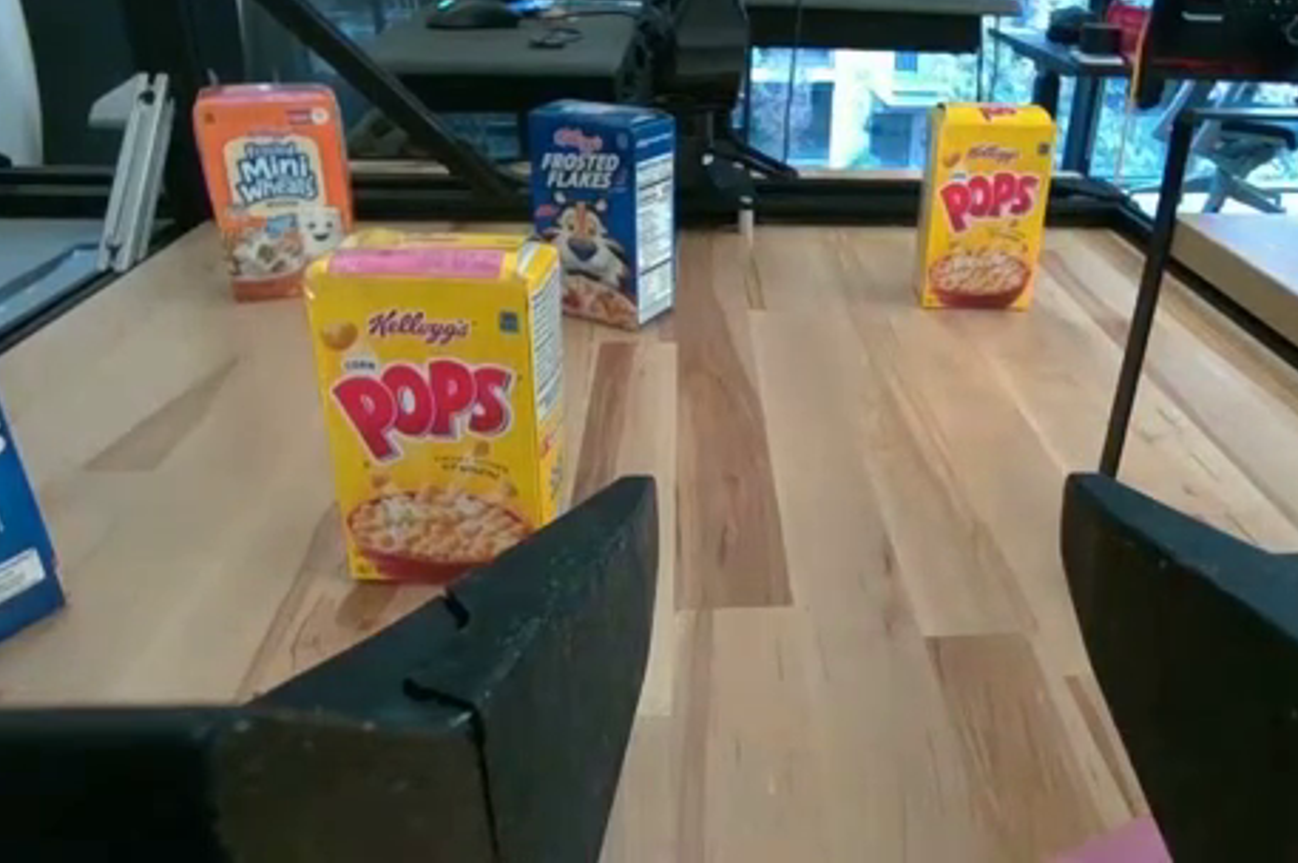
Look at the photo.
**Question:** Need the orange-pink cereal box at pixel x=265, y=126's length. Answer in centimeters. Tell me briefly.
**Answer:** Around 12.5cm, longest side.

**Question:** Q: distance between the orange-pink cereal box at pixel x=265, y=126 and the yellow cereal box at pixel x=430, y=305? Answer in centimeters. Tell me briefly.
**Answer:** My estimate is 32.3cm.

